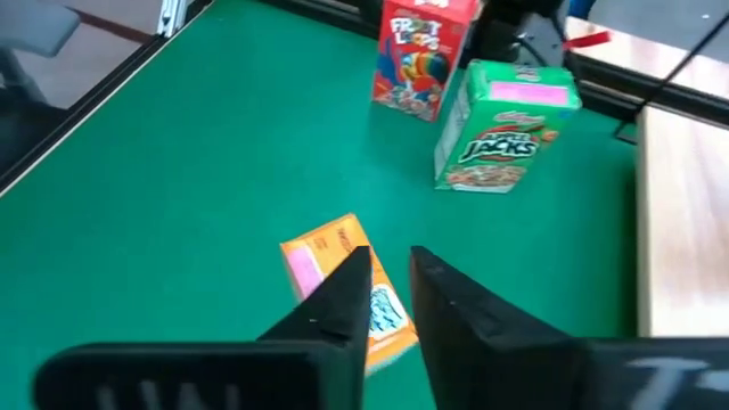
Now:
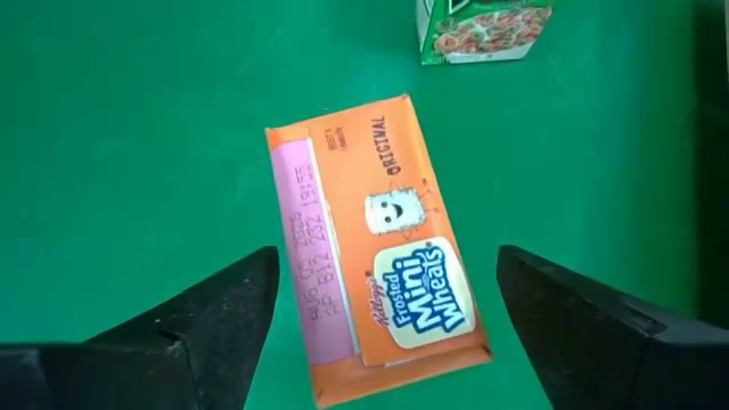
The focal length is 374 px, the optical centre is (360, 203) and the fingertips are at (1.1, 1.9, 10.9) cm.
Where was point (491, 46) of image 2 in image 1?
[484, 183]
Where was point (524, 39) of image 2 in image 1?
[507, 182]
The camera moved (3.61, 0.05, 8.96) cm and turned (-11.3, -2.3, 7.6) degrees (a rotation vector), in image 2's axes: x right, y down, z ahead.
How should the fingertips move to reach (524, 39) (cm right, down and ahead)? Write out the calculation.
Same point in image 1: (507, 182)
Lens distortion: small
Without the rotation = (507, 182) rotated by (11.3, 2.3, -7.6) degrees = (521, 84)
Shift in y = 84 − 39 = 45 px
Pixels from centre = 84 − 203 = -119 px
Depth = (focal length × move down − pixels from centre × move ahead) ÷ shift = (374 × 0.05 − (-119) × 8.96) ÷ 45 = (18.7 − (-1066.24)) ÷ 45 = 1084.94 ÷ 45 = 24.1 cm
Right of the camera = (x − centre x) × depth ÷ focal length = (524 − 360) × 24.1 ÷ 374 = 10.6 cm
Down from the camera = (y − centre y) × depth ÷ focal length = (39 − 203) × 24.1 ÷ 374 = -10.6 cm
Offset = (right, down, depth) − fingertips = (10.6, -10.6, 24.1) − (1.1, 1.9, 10.9) = (9.5, -12.5, 13.2) cm
Between the fingers? no
